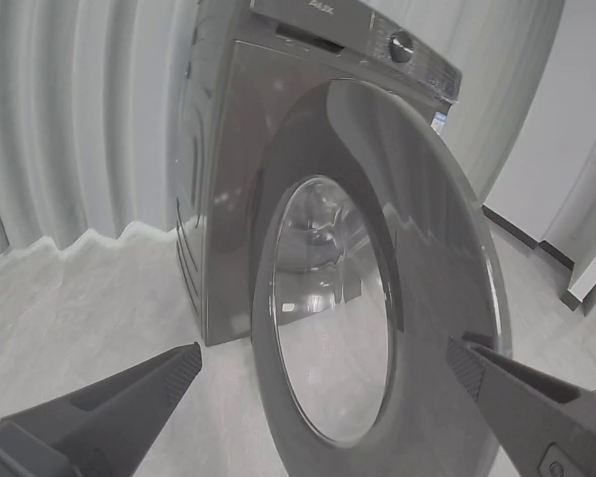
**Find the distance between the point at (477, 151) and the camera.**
Approx. 1680 mm

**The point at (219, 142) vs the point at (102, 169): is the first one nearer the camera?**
Yep

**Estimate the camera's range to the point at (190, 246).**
Approx. 630 mm

